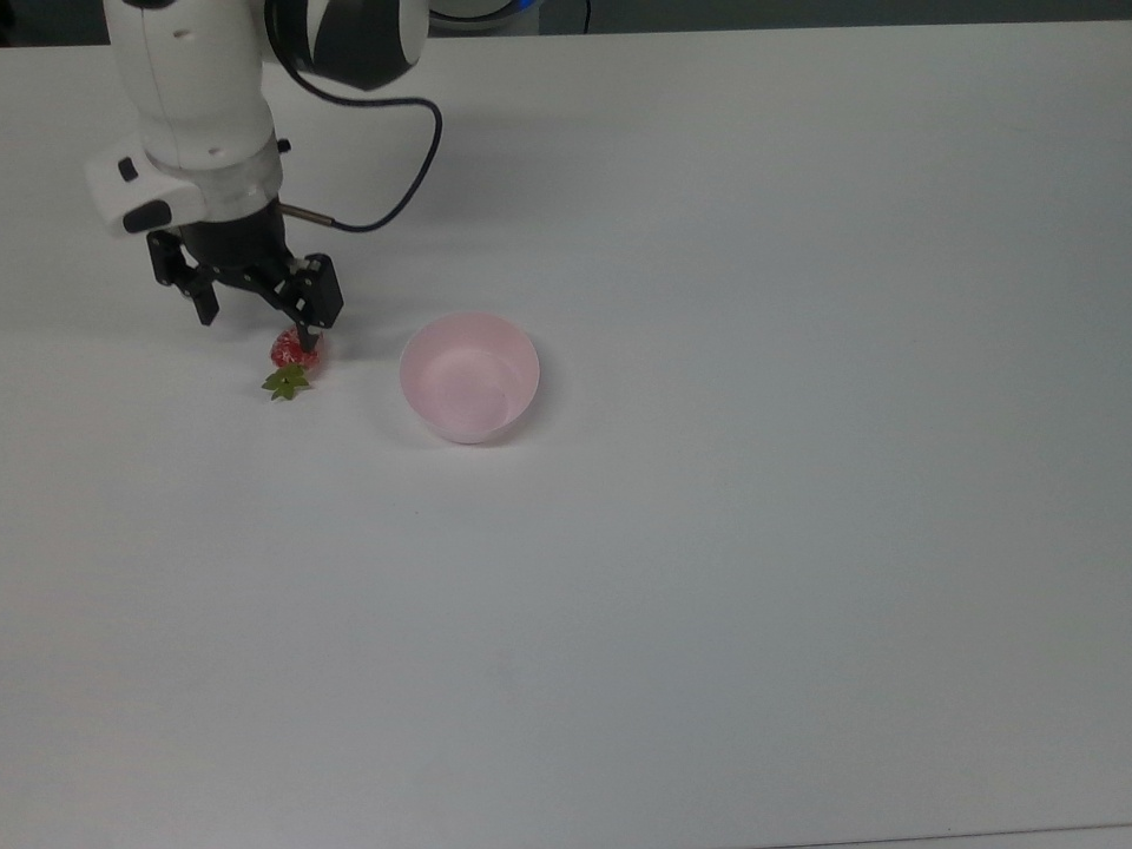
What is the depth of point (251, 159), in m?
0.70
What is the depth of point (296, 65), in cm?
71.6
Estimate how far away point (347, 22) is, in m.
0.67
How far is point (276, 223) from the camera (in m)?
0.77
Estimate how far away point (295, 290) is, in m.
0.84
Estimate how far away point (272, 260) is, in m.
0.80
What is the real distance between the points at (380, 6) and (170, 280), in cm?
30.8
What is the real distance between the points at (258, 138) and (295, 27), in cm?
7.5
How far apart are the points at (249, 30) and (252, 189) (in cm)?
11.2
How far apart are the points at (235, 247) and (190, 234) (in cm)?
3.2
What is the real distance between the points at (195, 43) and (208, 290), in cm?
29.7
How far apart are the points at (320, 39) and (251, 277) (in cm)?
20.1
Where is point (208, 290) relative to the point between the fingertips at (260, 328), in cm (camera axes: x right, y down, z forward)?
-3.9, -3.0, -1.5
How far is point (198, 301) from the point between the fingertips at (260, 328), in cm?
5.5
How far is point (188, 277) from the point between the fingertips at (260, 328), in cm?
7.2
